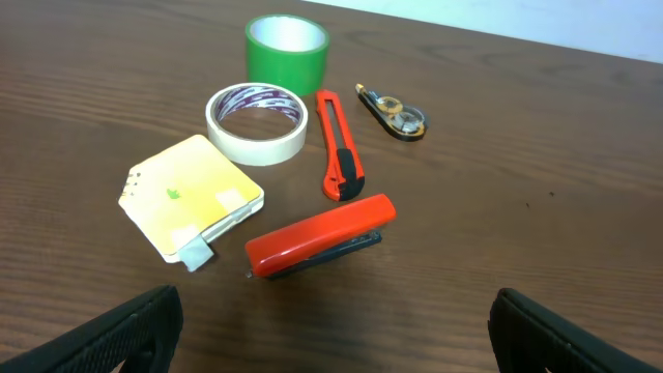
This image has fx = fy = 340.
### Relative to the stapler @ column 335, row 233, does the green tape roll belong to the foreground or the background of the shot?
The background

### If something moved straight from the lens to each object at the same pace, which trip, to the stapler or the green tape roll, would be quicker?
The stapler

